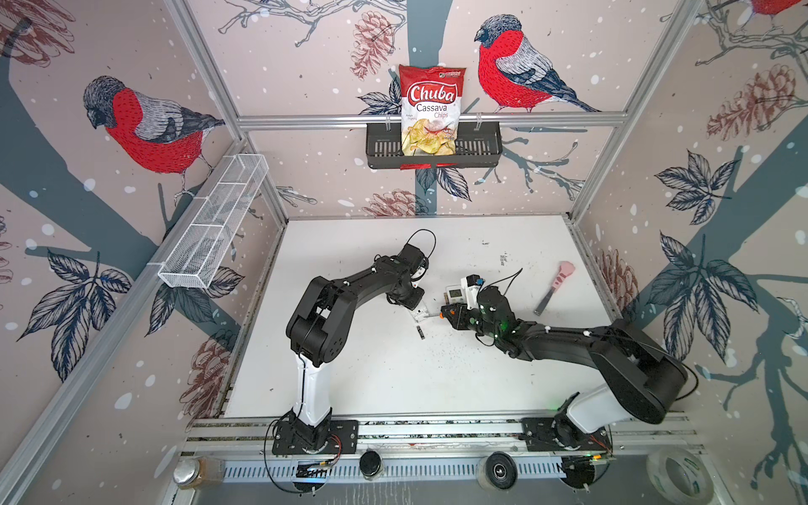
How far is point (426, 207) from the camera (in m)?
1.258
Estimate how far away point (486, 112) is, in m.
0.962
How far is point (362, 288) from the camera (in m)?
0.581
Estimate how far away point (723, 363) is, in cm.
67.3
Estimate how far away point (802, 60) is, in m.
0.520
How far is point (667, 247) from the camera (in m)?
0.810
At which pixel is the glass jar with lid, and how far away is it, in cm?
(189, 472), 61.1 cm
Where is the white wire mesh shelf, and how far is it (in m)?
(193, 258), 0.718 m
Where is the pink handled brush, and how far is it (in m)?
(567, 268), 1.042 m
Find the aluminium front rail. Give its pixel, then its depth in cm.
(403, 450), 73.4 cm
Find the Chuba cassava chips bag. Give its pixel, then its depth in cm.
(430, 98), 84.3 cm
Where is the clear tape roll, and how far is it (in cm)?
(685, 477), 70.1 cm
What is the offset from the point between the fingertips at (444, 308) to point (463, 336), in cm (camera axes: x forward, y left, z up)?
2.8, -6.2, -8.9
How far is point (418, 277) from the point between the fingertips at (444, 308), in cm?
12.4
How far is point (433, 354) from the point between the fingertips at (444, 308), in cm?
13.5
